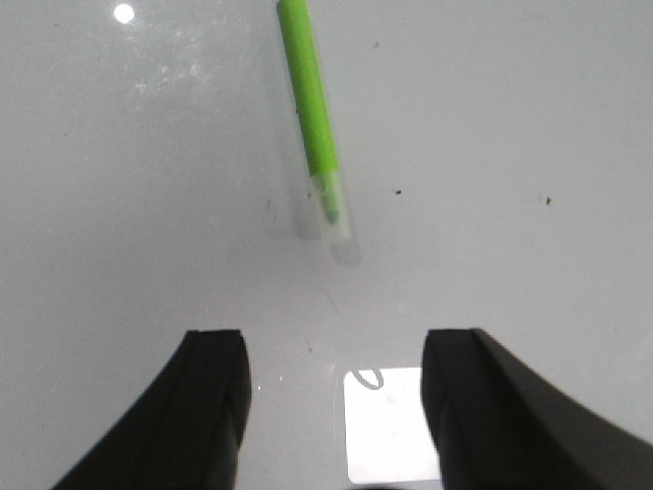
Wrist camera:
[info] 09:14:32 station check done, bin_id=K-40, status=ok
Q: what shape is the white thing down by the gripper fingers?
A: what's visible of it looks roughly square with rounded corners.
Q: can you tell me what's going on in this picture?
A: a thin green stick that looks like a pen, with a see-through end, is lying on a grey surface near the top. two black gripper fingers come in from the bottom, and there's a flat white patch between them. the gripper isn't holding the green thing.
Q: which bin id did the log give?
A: the log gave bin id K-40.
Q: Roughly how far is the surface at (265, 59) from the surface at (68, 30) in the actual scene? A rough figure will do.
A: 10 centimetres
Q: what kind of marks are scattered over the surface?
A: small dark specks
